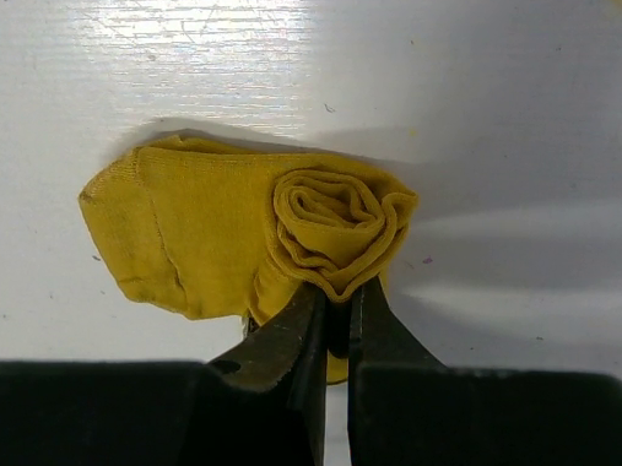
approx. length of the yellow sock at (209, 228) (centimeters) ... 10
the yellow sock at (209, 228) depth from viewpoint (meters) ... 0.15
